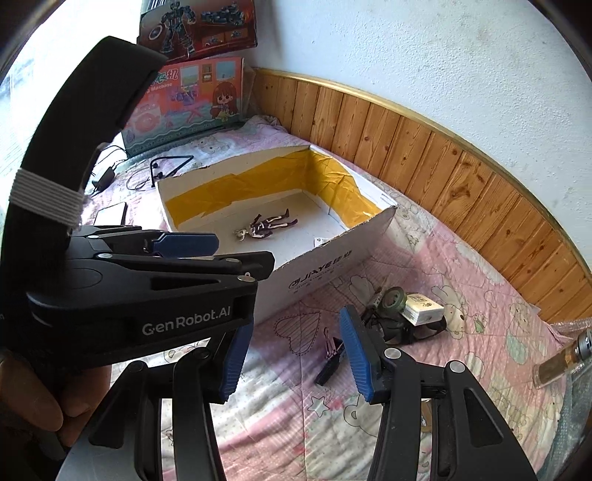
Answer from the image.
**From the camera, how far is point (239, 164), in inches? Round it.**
15

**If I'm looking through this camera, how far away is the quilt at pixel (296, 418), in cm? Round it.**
22

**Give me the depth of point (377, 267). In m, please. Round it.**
0.39

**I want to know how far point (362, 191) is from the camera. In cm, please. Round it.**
38

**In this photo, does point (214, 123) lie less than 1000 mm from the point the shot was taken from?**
Yes.

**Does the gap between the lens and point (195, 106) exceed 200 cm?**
No.

